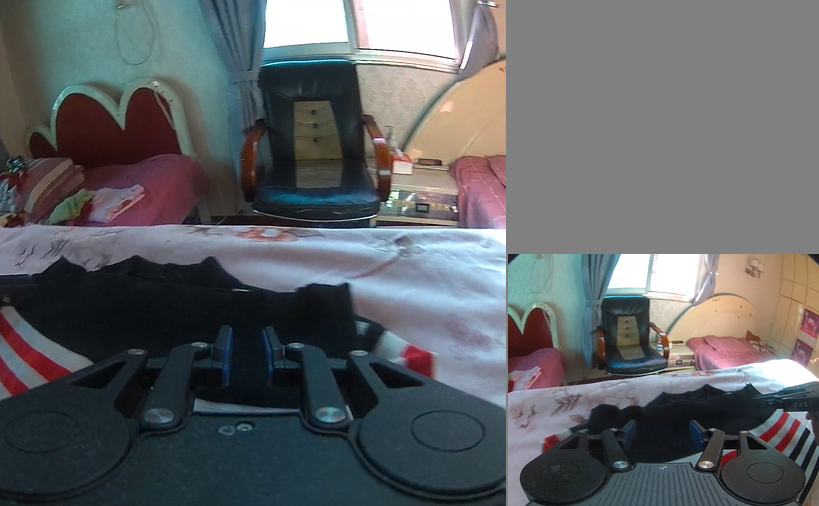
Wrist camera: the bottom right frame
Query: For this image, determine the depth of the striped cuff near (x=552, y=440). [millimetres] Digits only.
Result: 145
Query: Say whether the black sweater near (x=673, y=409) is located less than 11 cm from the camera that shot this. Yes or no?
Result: No.
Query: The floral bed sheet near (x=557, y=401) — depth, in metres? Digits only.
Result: 0.208
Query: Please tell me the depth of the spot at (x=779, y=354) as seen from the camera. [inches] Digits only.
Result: 81.8
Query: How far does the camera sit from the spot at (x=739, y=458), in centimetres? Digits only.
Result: 6.1
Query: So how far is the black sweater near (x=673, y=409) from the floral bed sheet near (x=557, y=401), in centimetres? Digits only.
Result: 20.7
